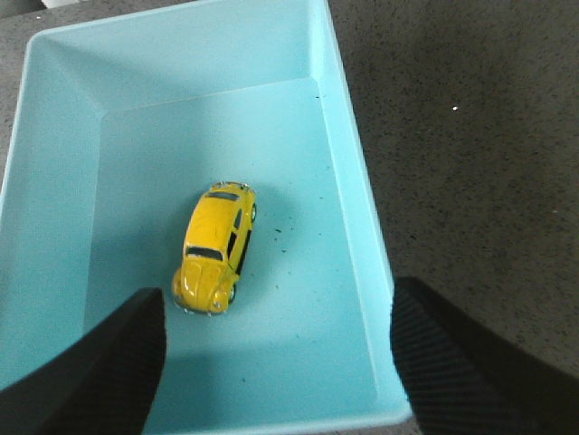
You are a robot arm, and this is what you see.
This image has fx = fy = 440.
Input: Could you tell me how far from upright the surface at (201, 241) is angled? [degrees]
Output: 86
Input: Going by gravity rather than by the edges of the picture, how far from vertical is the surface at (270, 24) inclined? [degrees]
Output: 3
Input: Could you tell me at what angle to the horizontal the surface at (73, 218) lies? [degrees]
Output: 89
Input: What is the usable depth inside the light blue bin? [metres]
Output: 0.10
